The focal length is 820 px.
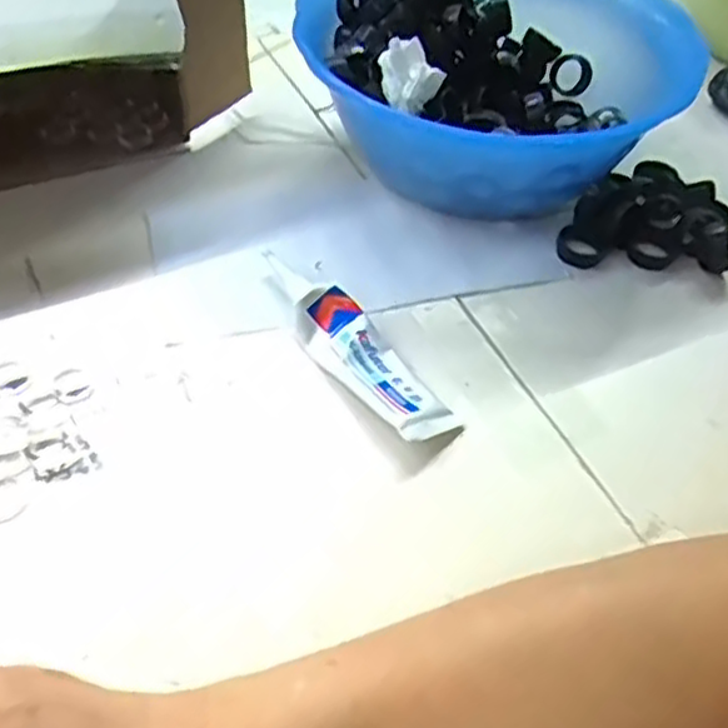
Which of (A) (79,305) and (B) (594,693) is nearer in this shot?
(B) (594,693)

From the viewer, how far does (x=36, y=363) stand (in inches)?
16.83

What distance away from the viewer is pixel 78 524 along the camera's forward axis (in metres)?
0.378

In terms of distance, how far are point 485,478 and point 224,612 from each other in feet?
0.439

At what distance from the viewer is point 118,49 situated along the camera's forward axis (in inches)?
17.48

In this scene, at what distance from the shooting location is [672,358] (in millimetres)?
437

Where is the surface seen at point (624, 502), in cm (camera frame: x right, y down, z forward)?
(12.0, 6.4, 38.2)

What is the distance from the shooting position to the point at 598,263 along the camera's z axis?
0.488 m

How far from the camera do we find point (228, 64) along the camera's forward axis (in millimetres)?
545

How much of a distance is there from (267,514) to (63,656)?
0.101 meters

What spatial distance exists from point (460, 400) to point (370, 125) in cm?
16.2

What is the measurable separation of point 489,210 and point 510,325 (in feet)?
0.289

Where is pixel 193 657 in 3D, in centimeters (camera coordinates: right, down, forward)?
(-6.9, 11.9, 34.1)

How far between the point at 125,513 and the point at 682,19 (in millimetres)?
433

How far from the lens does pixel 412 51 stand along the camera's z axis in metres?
0.469

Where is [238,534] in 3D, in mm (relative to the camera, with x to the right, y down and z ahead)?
(-57, 78, 379)

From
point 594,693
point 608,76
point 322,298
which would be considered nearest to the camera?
point 594,693

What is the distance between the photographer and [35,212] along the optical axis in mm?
506

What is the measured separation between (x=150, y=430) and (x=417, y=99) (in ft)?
0.786

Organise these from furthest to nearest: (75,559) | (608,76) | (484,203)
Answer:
1. (608,76)
2. (484,203)
3. (75,559)

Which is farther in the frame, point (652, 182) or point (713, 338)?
point (652, 182)

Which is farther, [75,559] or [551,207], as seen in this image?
[551,207]

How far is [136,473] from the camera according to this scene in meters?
0.394
